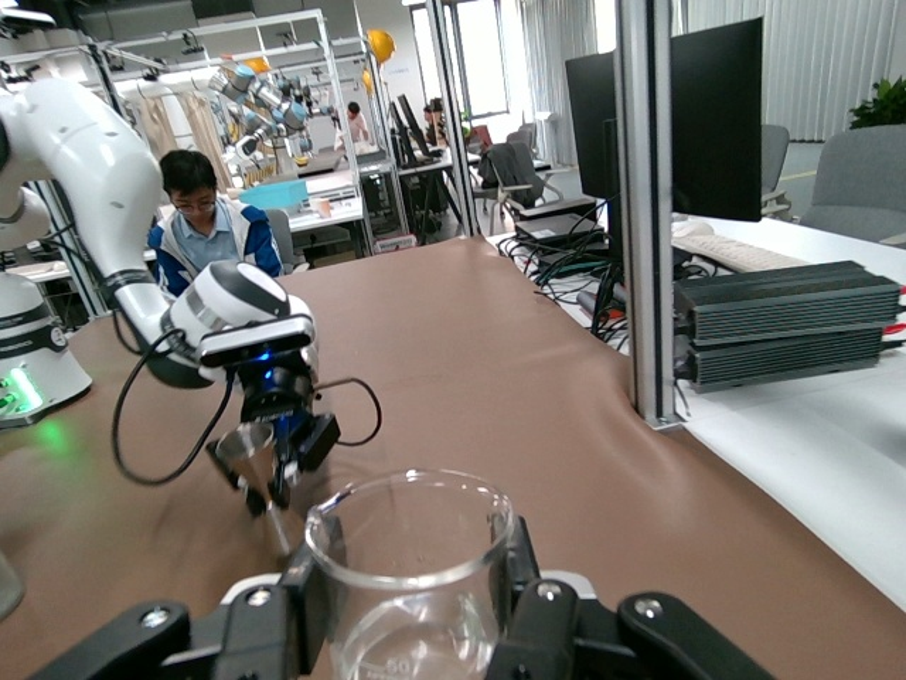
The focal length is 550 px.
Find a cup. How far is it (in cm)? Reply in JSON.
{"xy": [406, 546], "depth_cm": 15.8}
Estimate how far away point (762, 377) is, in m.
0.734
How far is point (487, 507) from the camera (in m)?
0.151
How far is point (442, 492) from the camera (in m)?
0.157
